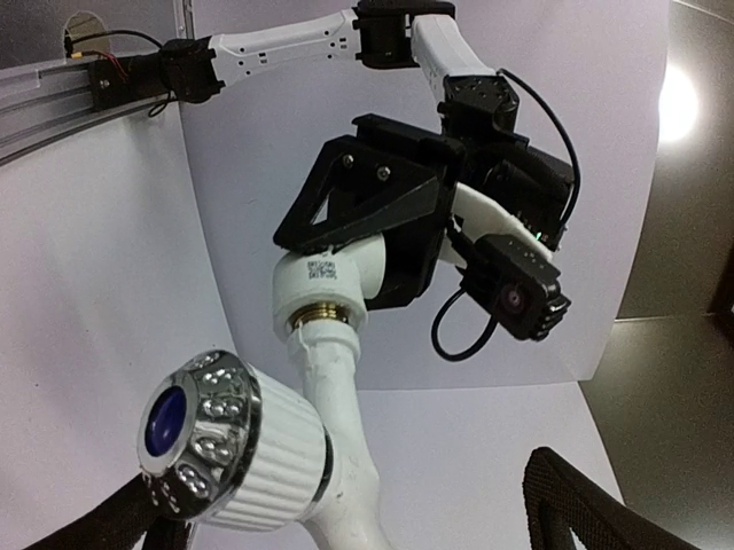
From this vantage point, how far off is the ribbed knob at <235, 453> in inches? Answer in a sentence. That's 2.8 inches.
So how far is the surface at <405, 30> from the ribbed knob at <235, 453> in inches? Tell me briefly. Approximately 20.0 inches.
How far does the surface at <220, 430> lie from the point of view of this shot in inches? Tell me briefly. 2.9 inches or so.
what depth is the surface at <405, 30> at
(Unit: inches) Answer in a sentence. It's about 17.1 inches away.
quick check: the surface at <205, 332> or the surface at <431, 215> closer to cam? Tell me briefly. Going with the surface at <431, 215>.
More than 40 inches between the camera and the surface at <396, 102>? No
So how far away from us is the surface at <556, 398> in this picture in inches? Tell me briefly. 37.1 inches, roughly.
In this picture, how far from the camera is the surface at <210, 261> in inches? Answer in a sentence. It's about 32.2 inches away.
